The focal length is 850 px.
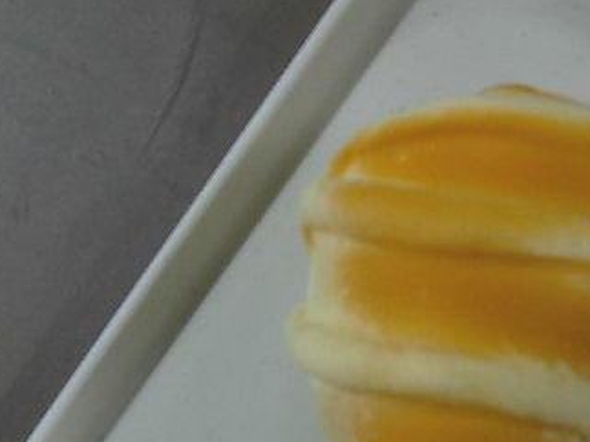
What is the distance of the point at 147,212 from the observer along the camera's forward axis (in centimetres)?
17.3

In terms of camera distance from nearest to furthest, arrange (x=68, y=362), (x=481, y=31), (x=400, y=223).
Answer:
1. (x=400, y=223)
2. (x=481, y=31)
3. (x=68, y=362)

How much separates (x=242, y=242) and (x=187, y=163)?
0.019 m

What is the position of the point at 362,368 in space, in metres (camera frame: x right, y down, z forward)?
(0.010, 0.022, 0.124)

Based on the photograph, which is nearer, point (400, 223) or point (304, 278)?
point (400, 223)

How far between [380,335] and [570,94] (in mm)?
65

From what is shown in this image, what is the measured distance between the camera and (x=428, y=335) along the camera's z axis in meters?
0.122

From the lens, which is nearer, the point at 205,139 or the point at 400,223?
the point at 400,223

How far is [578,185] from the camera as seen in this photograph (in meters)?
0.125

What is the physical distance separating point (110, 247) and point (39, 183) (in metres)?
0.019

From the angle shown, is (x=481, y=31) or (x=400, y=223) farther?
(x=481, y=31)

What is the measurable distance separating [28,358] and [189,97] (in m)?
0.062

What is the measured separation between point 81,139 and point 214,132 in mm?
27

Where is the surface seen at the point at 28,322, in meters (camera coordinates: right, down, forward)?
(-0.053, 0.020, 0.178)

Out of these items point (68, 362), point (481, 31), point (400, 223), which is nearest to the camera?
point (400, 223)

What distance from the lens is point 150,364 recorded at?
0.172 m

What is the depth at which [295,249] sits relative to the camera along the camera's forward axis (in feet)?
0.544

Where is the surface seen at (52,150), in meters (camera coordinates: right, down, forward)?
(-0.048, -0.014, 0.175)

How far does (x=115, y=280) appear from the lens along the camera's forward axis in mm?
175

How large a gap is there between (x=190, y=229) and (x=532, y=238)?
2.70 inches

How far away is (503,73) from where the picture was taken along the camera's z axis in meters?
0.158

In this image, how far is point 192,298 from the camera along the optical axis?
16.9 centimetres

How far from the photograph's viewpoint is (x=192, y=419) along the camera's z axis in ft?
0.563
